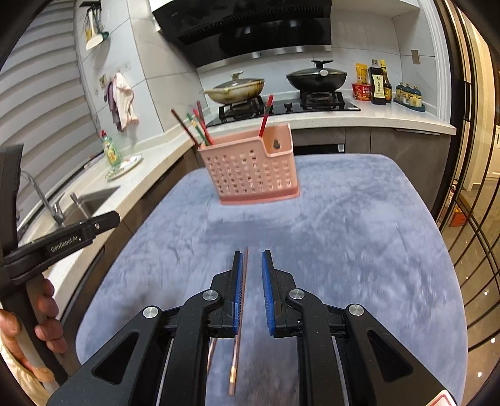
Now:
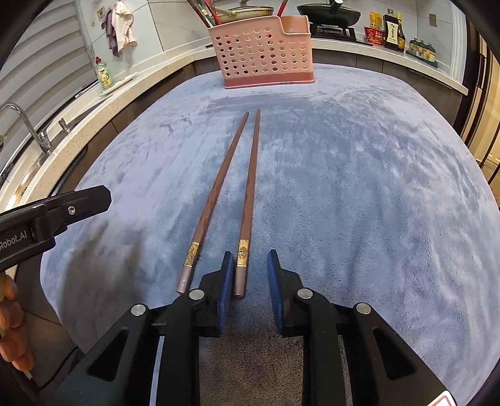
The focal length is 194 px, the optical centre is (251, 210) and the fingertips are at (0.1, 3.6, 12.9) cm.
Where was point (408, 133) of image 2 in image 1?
[374, 259]
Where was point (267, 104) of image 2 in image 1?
[254, 238]
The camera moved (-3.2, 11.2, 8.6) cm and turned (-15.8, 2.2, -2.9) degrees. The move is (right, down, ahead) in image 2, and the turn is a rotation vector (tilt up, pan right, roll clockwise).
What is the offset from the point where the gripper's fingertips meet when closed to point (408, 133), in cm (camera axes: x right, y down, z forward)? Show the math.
Match in image 1: (374, 259)
Lens distortion: too large to triangulate
Depth ≈ 17.5 cm
Right of the camera ≈ 20.6 cm
Down from the camera ≈ -10.0 cm
Offset = (right, down, depth) − fingertips = (20.6, -10.0, 17.5) − (0.1, 3.6, 12.9) = (20.5, -13.6, 4.6) cm
Between the fingers? no
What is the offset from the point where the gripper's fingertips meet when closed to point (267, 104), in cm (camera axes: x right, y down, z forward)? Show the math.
Match in image 1: (254, 238)
Lens distortion: too large to triangulate
Depth ≈ 25.6 cm
Right of the camera ≈ 2.3 cm
Down from the camera ≈ -15.6 cm
Offset = (right, down, depth) − fingertips = (2.3, -15.6, 25.6) − (0.1, 3.6, 12.9) = (2.2, -19.2, 12.7) cm
Between the fingers? no
